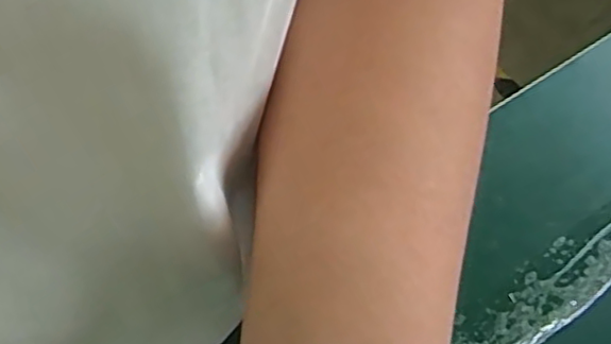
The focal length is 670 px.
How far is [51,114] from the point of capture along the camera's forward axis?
163mm

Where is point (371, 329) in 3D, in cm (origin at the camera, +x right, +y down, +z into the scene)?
(1.8, 4.5, 18.7)

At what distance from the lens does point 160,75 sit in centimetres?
16.4

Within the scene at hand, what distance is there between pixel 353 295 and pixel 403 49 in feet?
0.28

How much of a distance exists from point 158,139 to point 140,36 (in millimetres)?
33

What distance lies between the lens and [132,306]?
0.23 m

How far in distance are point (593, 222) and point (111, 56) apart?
25.1 centimetres

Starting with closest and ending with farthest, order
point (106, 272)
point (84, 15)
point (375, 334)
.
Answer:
point (84, 15)
point (375, 334)
point (106, 272)

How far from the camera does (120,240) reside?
0.676ft

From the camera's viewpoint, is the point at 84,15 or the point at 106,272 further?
the point at 106,272

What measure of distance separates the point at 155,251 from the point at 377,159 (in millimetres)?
77

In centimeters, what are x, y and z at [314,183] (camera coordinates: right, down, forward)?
(0.2, 0.4, 21.2)

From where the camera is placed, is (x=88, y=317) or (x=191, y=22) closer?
(x=191, y=22)

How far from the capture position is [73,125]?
16.7cm

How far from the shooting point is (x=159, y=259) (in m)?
0.22

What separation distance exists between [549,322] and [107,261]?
188 mm

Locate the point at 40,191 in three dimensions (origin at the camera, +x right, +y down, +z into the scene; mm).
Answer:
(-73, 6, 183)

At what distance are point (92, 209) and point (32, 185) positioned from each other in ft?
0.06

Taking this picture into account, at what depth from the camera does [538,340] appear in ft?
0.94

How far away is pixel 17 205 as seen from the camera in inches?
7.28

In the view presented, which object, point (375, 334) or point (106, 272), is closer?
point (375, 334)

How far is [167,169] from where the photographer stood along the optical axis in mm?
188

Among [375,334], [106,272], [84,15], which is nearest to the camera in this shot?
[84,15]
